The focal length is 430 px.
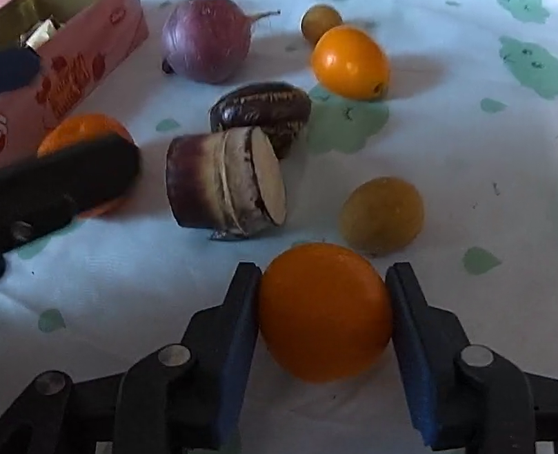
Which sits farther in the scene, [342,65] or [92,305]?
[342,65]

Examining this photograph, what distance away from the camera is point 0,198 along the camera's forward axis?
78mm

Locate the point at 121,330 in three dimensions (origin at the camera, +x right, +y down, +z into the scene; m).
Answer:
(-0.055, 0.038, 0.140)

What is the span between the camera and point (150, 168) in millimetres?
188

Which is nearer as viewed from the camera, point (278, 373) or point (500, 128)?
point (278, 373)

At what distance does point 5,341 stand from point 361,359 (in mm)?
135

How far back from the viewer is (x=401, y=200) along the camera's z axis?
0.134 metres

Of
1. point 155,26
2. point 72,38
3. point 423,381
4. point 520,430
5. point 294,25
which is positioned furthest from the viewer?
point 155,26

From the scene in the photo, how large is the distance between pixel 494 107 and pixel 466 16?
111mm

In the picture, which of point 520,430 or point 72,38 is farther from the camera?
point 72,38

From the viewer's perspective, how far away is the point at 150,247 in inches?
6.34

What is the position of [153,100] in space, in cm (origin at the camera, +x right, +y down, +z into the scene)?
(-7.2, -6.9, 22.4)

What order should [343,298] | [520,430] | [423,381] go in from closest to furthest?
[520,430] → [423,381] → [343,298]

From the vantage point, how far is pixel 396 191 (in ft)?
0.445

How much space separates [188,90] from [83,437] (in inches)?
7.65

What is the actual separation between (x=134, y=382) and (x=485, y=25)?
28.3 centimetres

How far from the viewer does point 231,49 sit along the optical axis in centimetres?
20.4

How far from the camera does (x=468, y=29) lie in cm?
23.2

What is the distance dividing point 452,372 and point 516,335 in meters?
0.059

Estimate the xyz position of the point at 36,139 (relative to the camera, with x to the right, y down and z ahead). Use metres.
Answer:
(-0.139, -0.044, 0.209)

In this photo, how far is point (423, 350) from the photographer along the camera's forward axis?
0.083 metres

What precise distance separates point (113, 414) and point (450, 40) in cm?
25.3

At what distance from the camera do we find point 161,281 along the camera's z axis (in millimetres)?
151
